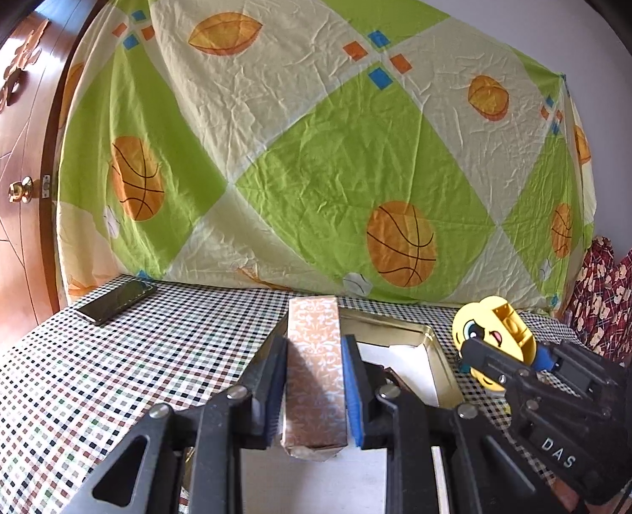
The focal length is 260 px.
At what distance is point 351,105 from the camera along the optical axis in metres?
0.387

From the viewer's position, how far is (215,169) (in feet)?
1.340

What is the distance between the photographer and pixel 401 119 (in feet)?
1.313

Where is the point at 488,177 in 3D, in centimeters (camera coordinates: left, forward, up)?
(-36.1, 43.9, 17.4)

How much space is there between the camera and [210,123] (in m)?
0.373

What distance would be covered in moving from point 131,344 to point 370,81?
21.64 inches

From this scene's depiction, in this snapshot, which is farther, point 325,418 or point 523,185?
point 523,185

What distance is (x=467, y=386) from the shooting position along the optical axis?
0.872 ft

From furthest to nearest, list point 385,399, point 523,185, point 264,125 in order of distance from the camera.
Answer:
1. point 523,185
2. point 264,125
3. point 385,399

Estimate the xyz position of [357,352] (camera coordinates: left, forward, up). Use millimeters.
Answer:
(-17, 101, -39)

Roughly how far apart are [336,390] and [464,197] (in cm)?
48.4

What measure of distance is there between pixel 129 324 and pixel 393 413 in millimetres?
371

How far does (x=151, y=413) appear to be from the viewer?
0.058m

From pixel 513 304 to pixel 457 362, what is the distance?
1.182ft

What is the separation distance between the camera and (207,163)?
404 millimetres

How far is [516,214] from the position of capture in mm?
464

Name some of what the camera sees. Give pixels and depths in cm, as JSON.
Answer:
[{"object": "gold metal tin", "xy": [430, 340], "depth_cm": 30.5}, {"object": "tall patterned cardboard box", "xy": [315, 369], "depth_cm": 10.2}]

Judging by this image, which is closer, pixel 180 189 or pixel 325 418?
pixel 325 418
